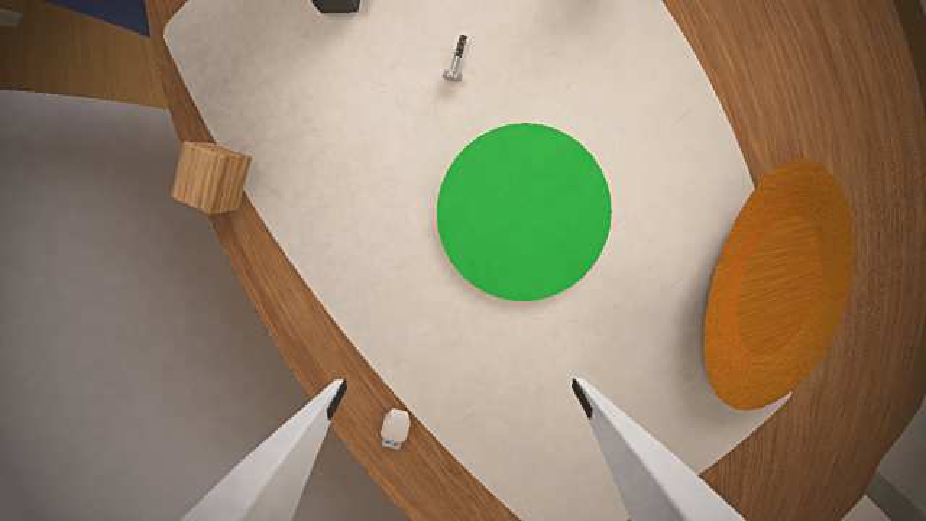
Input: I need to know whether the spot at (589, 233) is less than 4 cm from the hand's fingertips. Reply YES or NO.
Output: NO
Input: Camera view: the cube seen at (210, 177) left or right of the gripper?
Output: left
Input: Should you shift left or right to be lined up with the plate seen at (779, 285)?
Output: right
Input: How far ahead of the fingertips, along the gripper's axis, is the bolt seen at (456, 61)? Give it in cm. Leave out the unit.
Output: 5.4
Input: With 10 cm more along my pointing direction, would I still be short of the plug seen at (395, 429)? Reply YES or NO.
Output: NO
Input: Along the approach direction, how far is the coaster seen at (524, 212) past the fingertips? Give it in cm. Leave out the unit.
Output: 6.0
Input: image from the wrist: is it up or down to get on the plate seen at (779, 285)
Output: up
Input: Relative to the gripper's current aim, how far over and up or down is the coaster seen at (524, 212)? Give it in cm. Leave out the unit. Count left and down as positive.
Output: (-3.3, -6.3)
